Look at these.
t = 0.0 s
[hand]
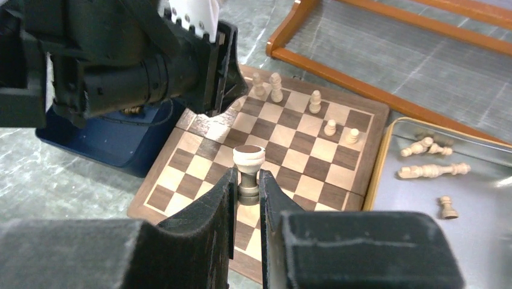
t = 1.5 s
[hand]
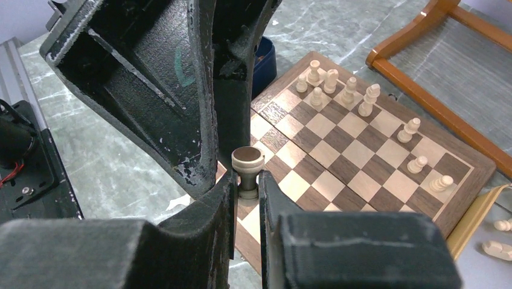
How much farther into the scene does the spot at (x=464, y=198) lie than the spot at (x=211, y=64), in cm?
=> 18.7 centimeters
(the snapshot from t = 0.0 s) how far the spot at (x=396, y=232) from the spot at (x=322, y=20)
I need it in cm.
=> 52.4 centimeters
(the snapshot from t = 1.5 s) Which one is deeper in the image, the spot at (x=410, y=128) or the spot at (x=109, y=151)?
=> the spot at (x=109, y=151)
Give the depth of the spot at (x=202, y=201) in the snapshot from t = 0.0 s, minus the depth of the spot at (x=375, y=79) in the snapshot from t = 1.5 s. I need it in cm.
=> -31.3 centimeters
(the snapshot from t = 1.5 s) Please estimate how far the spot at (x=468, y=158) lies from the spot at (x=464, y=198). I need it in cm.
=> 5.3 centimeters
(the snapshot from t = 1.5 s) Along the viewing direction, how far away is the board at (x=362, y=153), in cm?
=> 33.3 centimeters
